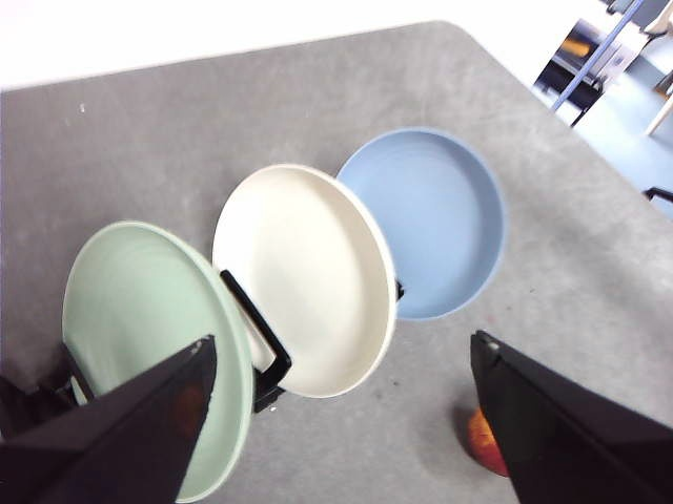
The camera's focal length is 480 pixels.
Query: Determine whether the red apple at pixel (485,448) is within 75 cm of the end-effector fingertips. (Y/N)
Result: Y
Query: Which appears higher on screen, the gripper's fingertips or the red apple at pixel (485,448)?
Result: The gripper's fingertips
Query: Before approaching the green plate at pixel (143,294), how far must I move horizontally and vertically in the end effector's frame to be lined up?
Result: Left 16 cm, then down 9 cm
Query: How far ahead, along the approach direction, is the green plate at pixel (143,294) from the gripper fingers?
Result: Approximately 22 cm
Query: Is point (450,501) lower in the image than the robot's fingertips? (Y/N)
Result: Y
